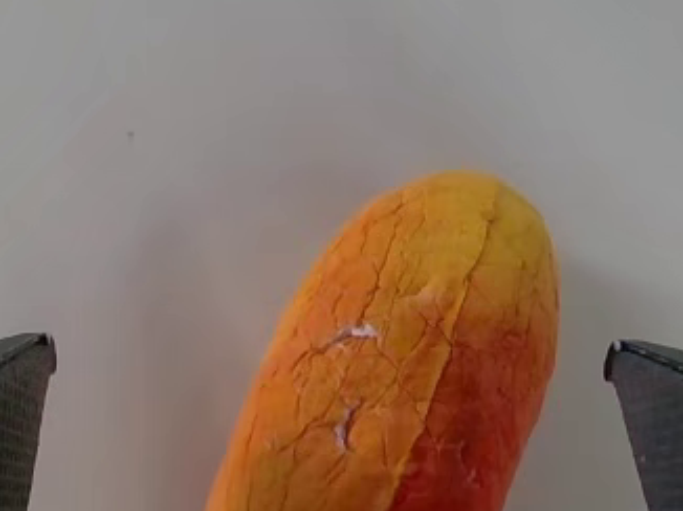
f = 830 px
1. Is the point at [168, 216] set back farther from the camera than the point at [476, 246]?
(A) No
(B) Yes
B
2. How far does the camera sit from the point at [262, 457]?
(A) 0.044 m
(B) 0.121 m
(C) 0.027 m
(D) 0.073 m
B
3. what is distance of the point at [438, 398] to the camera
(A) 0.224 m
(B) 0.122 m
B
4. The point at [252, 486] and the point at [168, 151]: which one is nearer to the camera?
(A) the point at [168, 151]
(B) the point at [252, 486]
B
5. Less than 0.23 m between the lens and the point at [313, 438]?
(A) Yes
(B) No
A
